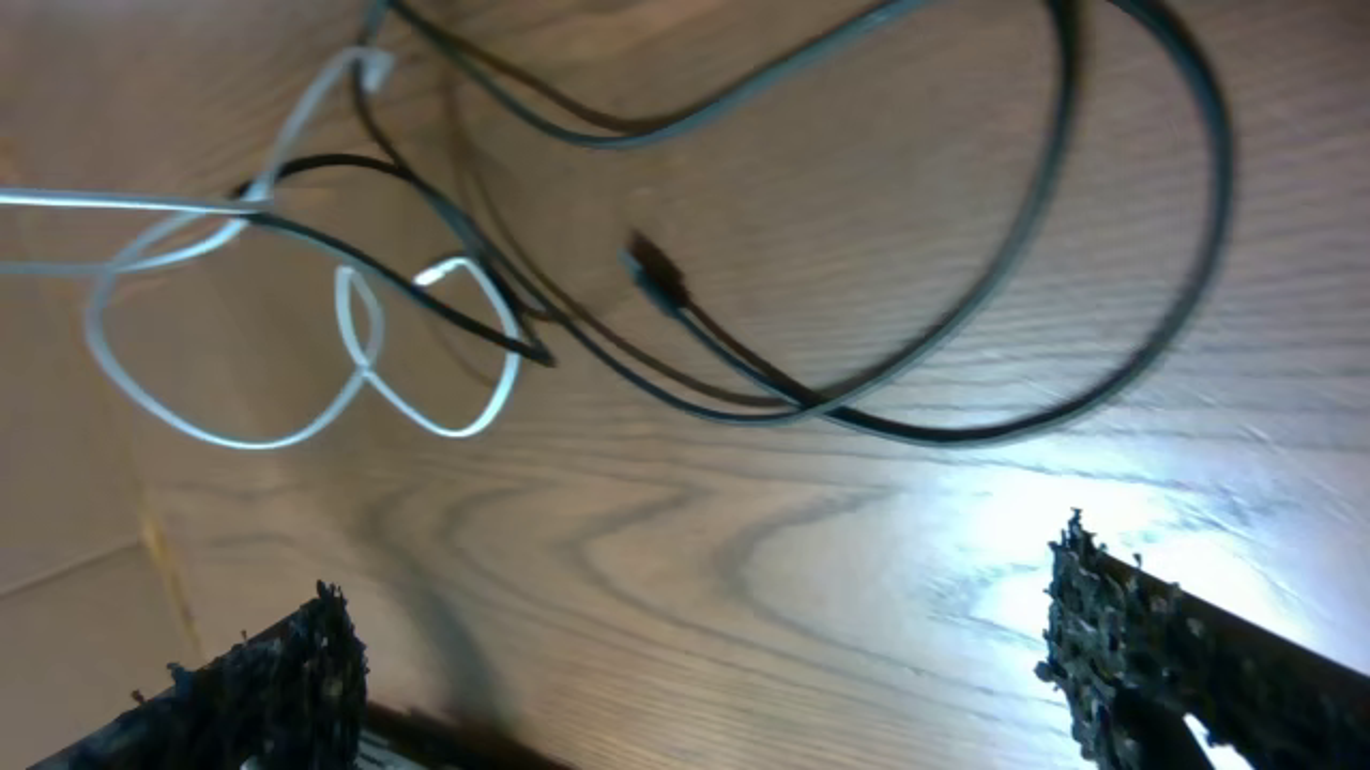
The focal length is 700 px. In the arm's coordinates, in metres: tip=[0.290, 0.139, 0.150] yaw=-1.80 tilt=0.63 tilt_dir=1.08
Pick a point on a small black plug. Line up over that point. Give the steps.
Small black plug: at (658, 276)
Where the gripper would land: (971, 377)
Offset right in the image ≈ -0.123 m
Offset up in the image ≈ 0.023 m
Image right, in the arm's axes = (cos(yaw), sin(yaw)) = (cos(-1.80), sin(-1.80)) = (-0.227, -0.974)
Image up, in the arm's axes = (-sin(yaw), cos(yaw)) = (0.974, -0.227)
Move = offset right × image right + offset up × image up = -0.123 × (-0.227, -0.974) + 0.023 × (0.974, -0.227) = (0.050, 0.115) m
New position = tip + move = (0.290, 0.139) + (0.050, 0.115) = (0.340, 0.254) m
Length of the move = √(0.050² + 0.115²) = 0.125 m
Lined up already (within 0.02 m)? 0.125 ≥ 0.02, so no
